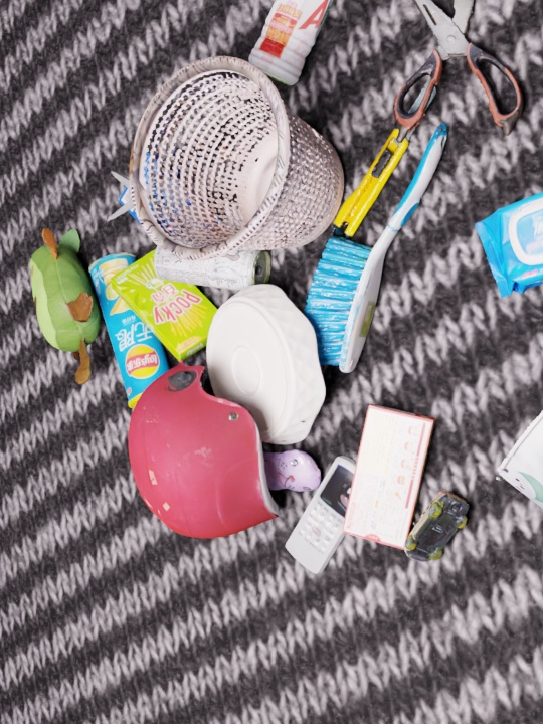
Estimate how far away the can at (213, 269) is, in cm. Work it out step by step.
Edge pixels: (154, 268), (271, 272)
Actual size across the view ≈ 15.2 cm
Apparent size = √((271 − 154)² + (272 − 268)²) = 117 px
Focal length ≈ 920 px
Depth = focal length × actual size ÷ apparent size = 920 × 15.2 ÷ 117 = 119.5 cm
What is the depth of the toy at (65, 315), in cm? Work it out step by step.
Edge pixels: (45, 228), (86, 381)
Actual size across the view ≈ 22.9 cm
Apparent size = √((86 − 45)² + (381 − 228)²) = 158 px
Depth = focal length × actual size ÷ apparent size = 920 × 22.9 ÷ 158 = 133.3 cm
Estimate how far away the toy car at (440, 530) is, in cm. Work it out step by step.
Edge pixels: (460, 497), (414, 559)
Actual size across the view ≈ 8.8 cm
Apparent size = √((460 − 414)² + (559 − 497)²) = 77 px
Depth = focal length × actual size ÷ apparent size = 920 × 8.8 ÷ 77 = 105.1 cm
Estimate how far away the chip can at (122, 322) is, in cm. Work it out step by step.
Edge pixels: (108, 255), (147, 387)
Actual size across the view ≈ 19.4 cm
Apparent size = √((147 − 108)² + (387 − 255)²) = 138 px
Depth = focal length × actual size ÷ apparent size = 920 × 19.4 ÷ 138 = 129.3 cm
